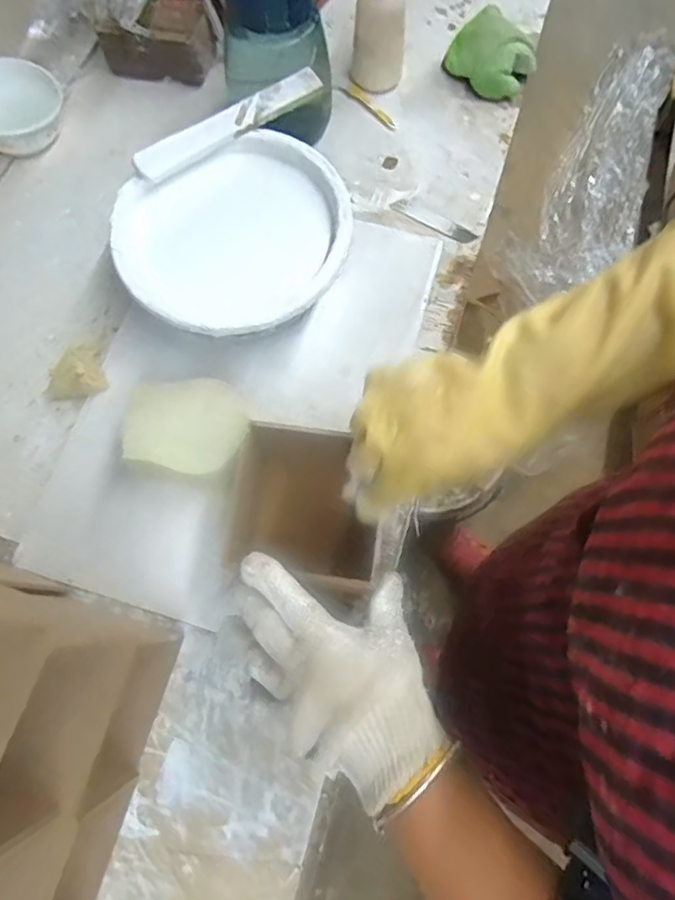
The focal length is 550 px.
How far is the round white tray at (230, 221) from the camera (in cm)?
51.8
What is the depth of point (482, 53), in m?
0.637
